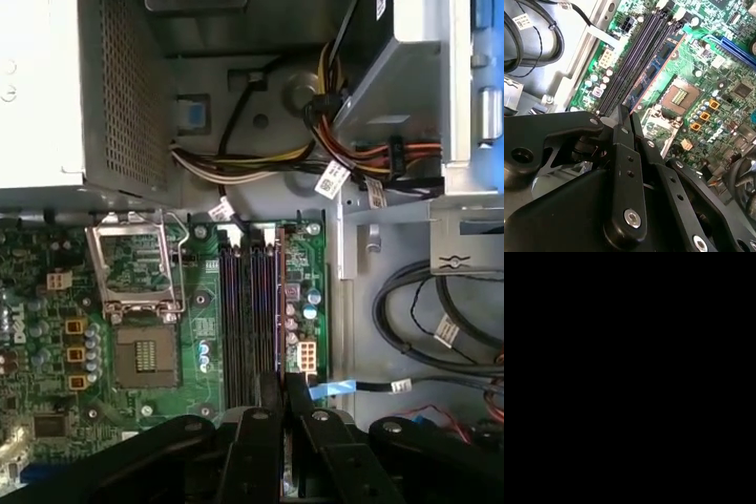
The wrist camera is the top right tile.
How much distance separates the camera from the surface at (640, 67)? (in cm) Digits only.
24.0
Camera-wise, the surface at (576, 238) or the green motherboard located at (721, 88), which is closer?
surface at (576, 238)
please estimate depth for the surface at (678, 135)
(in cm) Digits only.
30.0
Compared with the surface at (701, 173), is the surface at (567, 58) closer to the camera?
Yep
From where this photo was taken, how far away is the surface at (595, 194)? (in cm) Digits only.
7.4
